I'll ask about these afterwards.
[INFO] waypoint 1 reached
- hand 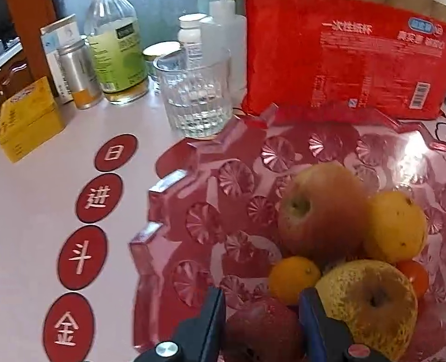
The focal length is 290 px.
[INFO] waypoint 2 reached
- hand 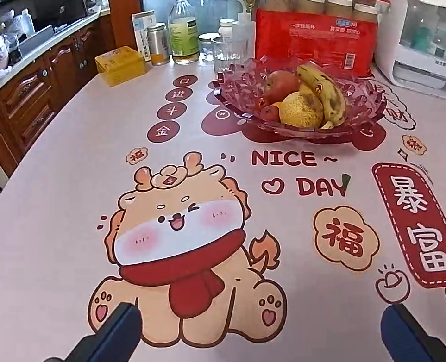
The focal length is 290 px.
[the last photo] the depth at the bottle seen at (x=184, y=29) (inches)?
24.8 in

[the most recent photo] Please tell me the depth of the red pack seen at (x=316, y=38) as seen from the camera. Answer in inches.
21.6 in

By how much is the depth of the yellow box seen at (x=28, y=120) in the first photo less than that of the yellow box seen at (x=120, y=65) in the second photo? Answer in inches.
11.7 in

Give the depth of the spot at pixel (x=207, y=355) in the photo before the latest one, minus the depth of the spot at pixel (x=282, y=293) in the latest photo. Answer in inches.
-7.2 in

